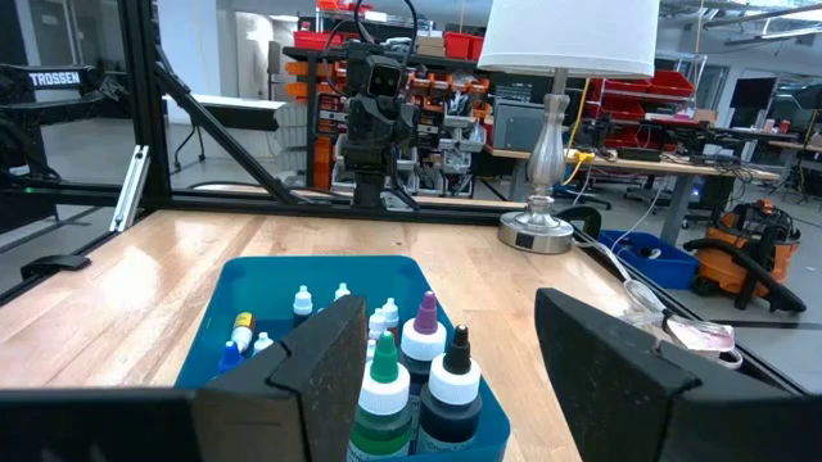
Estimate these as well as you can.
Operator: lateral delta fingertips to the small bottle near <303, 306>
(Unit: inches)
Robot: Left: 4.3 inches
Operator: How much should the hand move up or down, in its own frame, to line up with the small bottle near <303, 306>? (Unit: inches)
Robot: Down: 5.6 inches
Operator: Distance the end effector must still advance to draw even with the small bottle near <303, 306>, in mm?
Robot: 238 millimetres
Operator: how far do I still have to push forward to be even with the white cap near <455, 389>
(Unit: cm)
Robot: 7.6 centimetres
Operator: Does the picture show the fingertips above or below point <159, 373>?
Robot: Above
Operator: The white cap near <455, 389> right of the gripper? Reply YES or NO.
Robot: YES
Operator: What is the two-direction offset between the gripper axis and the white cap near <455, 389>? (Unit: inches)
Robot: Right: 0.5 inches, then down: 3.7 inches
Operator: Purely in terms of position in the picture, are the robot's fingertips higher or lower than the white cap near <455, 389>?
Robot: Higher
